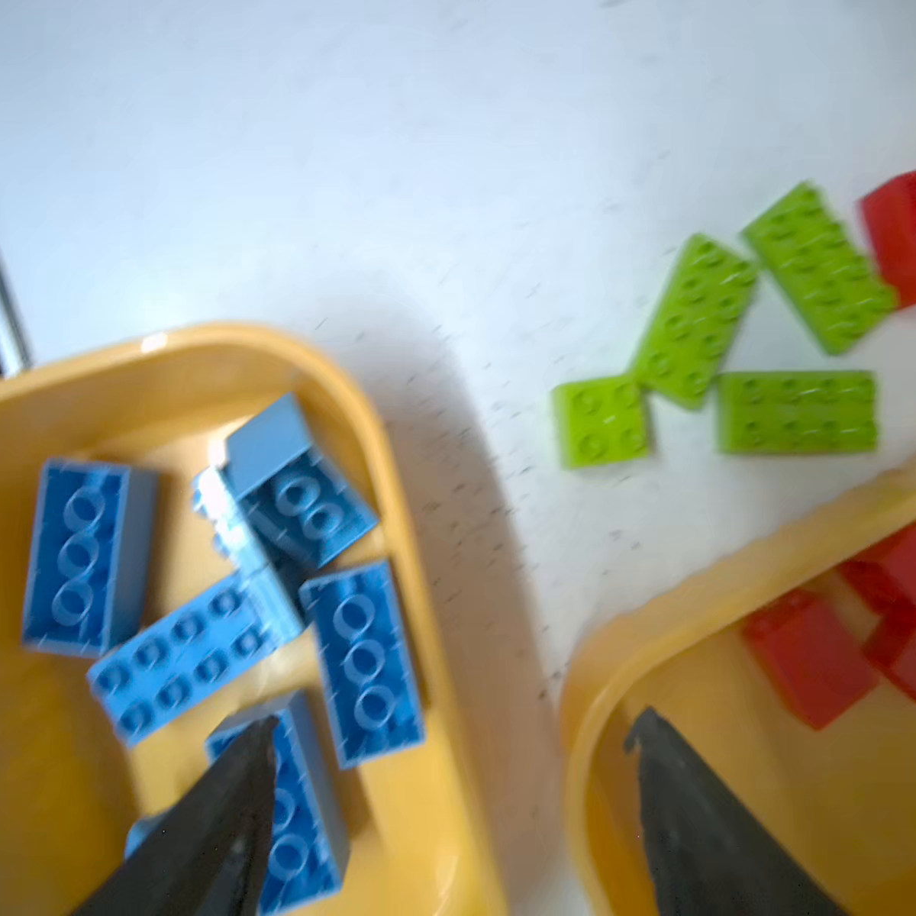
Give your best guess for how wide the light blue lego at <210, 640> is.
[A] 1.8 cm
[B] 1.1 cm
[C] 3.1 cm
C
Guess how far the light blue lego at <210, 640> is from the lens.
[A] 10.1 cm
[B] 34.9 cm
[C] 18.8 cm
C
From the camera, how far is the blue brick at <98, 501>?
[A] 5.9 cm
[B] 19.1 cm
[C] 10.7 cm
B
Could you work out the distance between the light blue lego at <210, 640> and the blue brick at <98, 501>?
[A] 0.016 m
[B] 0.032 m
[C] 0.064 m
C
